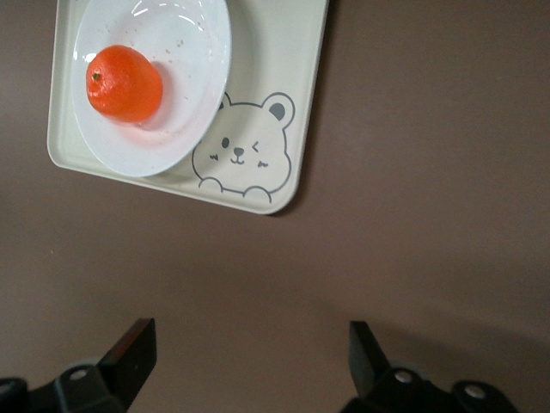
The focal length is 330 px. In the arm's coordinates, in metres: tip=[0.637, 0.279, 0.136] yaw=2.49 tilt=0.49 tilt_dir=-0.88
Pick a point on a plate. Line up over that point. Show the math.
Plate: pixel (184, 34)
Going straight down, the gripper lands at: (337, 274)
Gap right in the picture ≈ -0.158 m
Gap up in the picture ≈ 0.240 m
Picture right, in the arm's axes = (cos(yaw), sin(yaw)) = (cos(2.49), sin(2.49)) = (-0.795, 0.606)
Picture up, in the arm's axes = (-sin(yaw), cos(yaw)) = (-0.606, -0.795)
Move = gap right · picture right + gap up · picture up = -0.158 · (-0.795, 0.606) + 0.240 · (-0.606, -0.795) = (-0.020, -0.287) m
New position = tip + move = (0.637, 0.279) + (-0.020, -0.287) = (0.617, -0.008) m
Length of the move = √((-0.020)² + (-0.287)²) = 0.288 m
Already lined up (within 0.02 m)? 0.288 ≥ 0.02, so no
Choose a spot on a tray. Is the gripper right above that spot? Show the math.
Tray: pixel (243, 167)
Going straight down, the gripper lands at: (337, 274)
Gap right in the picture ≈ -0.090 m
Gap up in the picture ≈ 0.097 m
Picture right, in the arm's axes = (cos(yaw), sin(yaw)) = (cos(2.49), sin(2.49)) = (-0.795, 0.606)
Picture up, in the arm's axes = (-sin(yaw), cos(yaw)) = (-0.606, -0.795)
Move = gap right · picture right + gap up · picture up = -0.090 · (-0.795, 0.606) + 0.097 · (-0.606, -0.795) = (0.013, -0.132) m
New position = tip + move = (0.637, 0.279) + (0.013, -0.132) = (0.650, 0.147) m
Length of the move = √(0.013² + (-0.132)²) = 0.133 m
Lined up (within 0.02 m)? 0.133 ≥ 0.02, so no
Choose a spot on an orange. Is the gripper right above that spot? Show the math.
Orange: pixel (123, 81)
Going straight down, the gripper lands at: (337, 274)
Gap right in the picture ≈ -0.188 m
Gap up in the picture ≈ 0.181 m
Picture right, in the arm's axes = (cos(yaw), sin(yaw)) = (cos(2.49), sin(2.49)) = (-0.795, 0.606)
Picture up, in the arm's axes = (-sin(yaw), cos(yaw)) = (-0.606, -0.795)
Move = gap right · picture right + gap up · picture up = -0.188 · (-0.795, 0.606) + 0.181 · (-0.606, -0.795) = (0.040, -0.258) m
New position = tip + move = (0.637, 0.279) + (0.040, -0.258) = (0.677, 0.021) m
Length of the move = √(0.040² + (-0.258)²) = 0.261 m
Lined up (within 0.02 m)? 0.261 ≥ 0.02, so no
